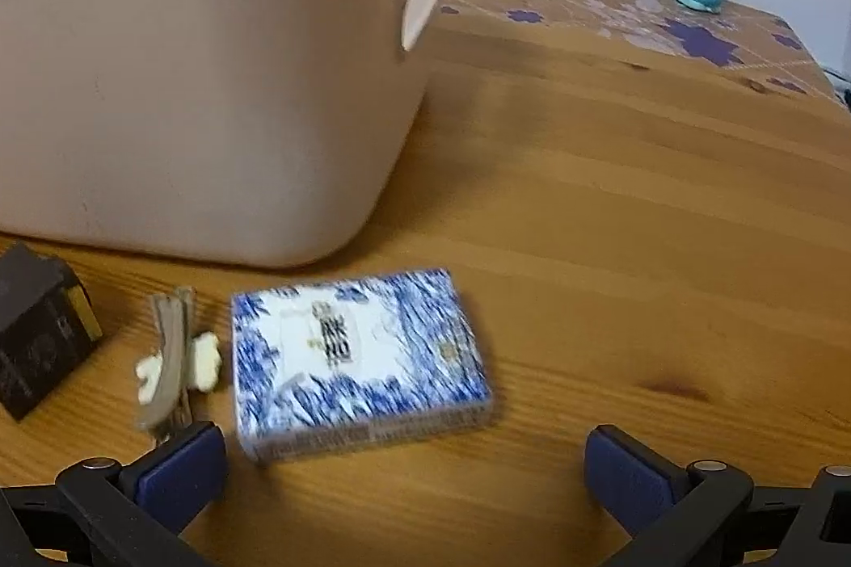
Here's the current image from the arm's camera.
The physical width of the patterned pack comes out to forty-five millimetres.
